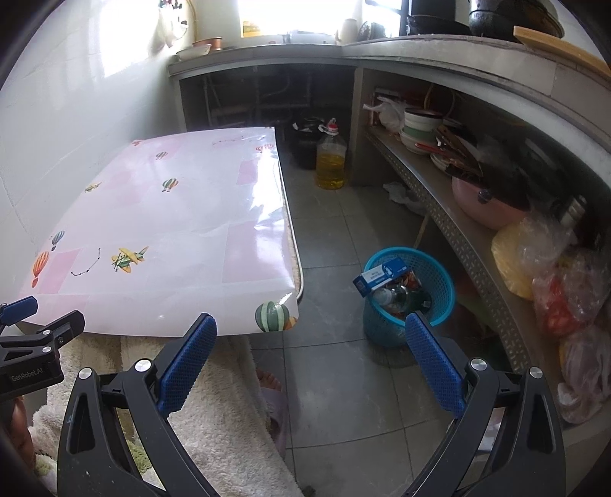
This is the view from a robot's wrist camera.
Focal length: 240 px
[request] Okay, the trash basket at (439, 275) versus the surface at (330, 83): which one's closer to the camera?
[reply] trash basket at (439, 275)
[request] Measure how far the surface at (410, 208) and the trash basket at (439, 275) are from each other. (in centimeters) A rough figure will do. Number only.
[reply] 57
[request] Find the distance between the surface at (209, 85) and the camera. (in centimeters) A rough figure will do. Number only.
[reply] 119
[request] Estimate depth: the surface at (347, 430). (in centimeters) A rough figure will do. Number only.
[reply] 46
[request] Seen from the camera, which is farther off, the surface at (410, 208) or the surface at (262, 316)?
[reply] surface at (410, 208)
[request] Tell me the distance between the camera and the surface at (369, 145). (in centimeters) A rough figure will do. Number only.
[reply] 104
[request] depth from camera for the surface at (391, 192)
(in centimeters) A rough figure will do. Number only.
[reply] 113
